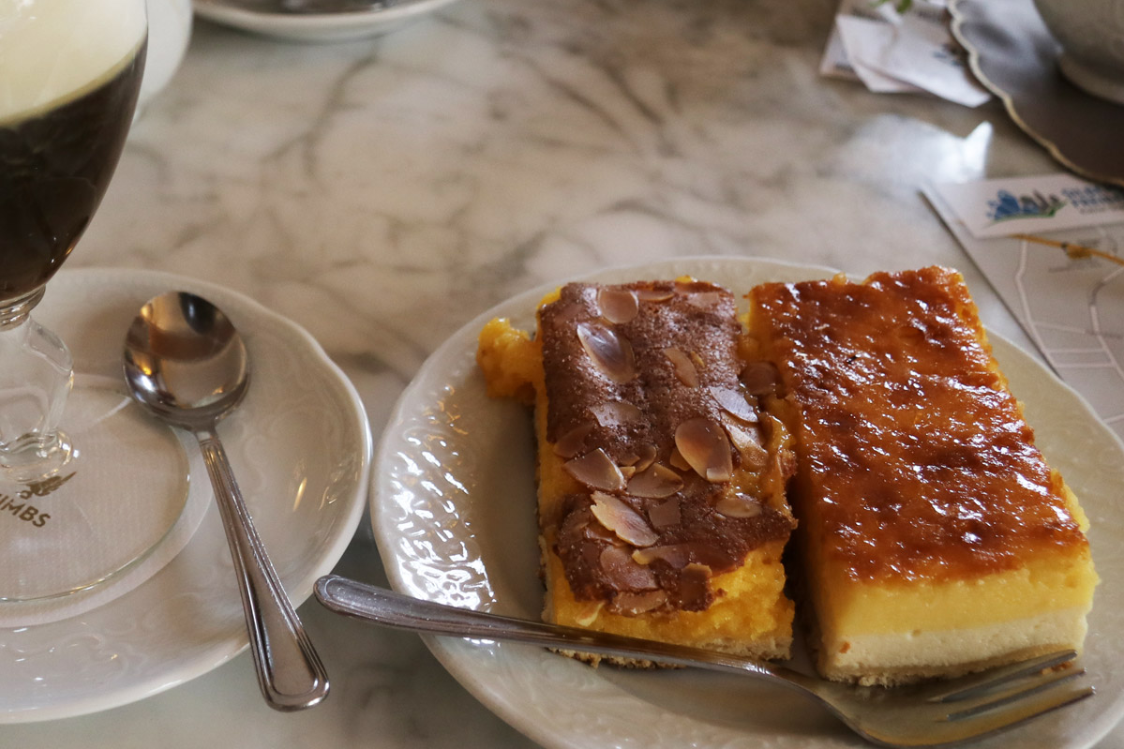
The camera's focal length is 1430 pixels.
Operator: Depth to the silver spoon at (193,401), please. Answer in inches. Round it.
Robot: 14 inches.
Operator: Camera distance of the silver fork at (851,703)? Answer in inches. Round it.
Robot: 12 inches.
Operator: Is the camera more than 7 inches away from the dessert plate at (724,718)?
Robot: Yes.
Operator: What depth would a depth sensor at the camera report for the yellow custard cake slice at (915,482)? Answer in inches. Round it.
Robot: 12 inches.
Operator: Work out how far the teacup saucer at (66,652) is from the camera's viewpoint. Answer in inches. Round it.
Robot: 12 inches.
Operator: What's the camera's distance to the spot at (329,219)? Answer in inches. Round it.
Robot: 18 inches.
